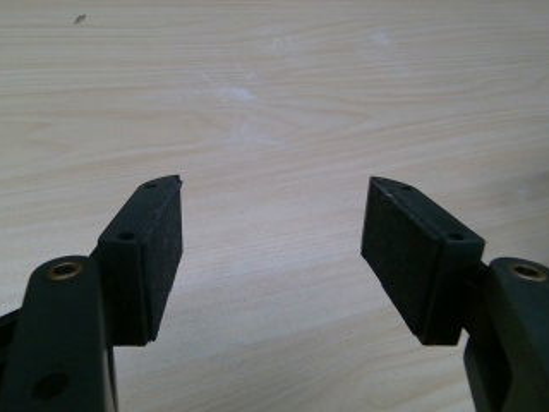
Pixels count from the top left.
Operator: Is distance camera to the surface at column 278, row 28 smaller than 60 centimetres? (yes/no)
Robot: Yes
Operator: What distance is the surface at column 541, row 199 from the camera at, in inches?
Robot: 10.1 inches
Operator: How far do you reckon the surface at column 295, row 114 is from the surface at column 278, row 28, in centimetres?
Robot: 11.6 centimetres
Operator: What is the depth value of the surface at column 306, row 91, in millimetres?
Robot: 279 millimetres
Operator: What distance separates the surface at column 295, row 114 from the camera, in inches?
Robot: 10.3 inches
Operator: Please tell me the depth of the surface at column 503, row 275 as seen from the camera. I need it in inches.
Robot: 2.9 inches
